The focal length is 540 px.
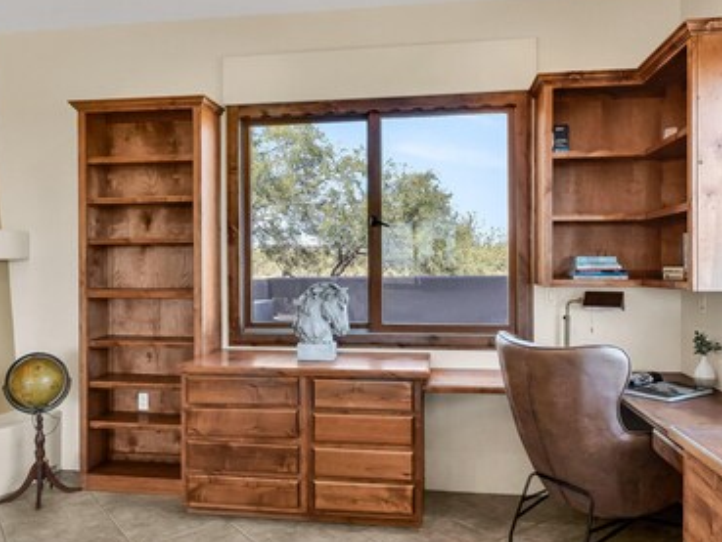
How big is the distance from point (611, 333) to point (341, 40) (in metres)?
2.33

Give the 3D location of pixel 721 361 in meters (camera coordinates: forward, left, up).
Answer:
(2.61, -1.70, -0.42)

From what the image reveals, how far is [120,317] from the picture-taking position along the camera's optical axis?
3517mm

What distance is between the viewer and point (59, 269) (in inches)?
139

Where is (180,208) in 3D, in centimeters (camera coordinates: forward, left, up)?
(341, 114, 40)

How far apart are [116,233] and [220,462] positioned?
1628 millimetres

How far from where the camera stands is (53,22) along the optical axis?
3406mm

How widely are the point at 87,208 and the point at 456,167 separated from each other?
7.29 ft

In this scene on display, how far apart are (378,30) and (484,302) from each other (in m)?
1.74

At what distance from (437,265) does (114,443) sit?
238cm

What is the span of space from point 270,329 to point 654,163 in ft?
7.91

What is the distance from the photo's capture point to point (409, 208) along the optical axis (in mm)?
3301

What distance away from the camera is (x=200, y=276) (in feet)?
10.3

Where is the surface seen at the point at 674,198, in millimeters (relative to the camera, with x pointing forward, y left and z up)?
(2907, -1649, 383)

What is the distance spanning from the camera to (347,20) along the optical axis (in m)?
3.27

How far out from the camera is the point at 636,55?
10.0 ft

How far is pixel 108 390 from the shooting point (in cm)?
350

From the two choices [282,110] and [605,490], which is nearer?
[605,490]

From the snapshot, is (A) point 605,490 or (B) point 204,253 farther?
(B) point 204,253

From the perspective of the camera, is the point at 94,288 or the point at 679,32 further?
the point at 94,288

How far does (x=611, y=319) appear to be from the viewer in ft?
10.2
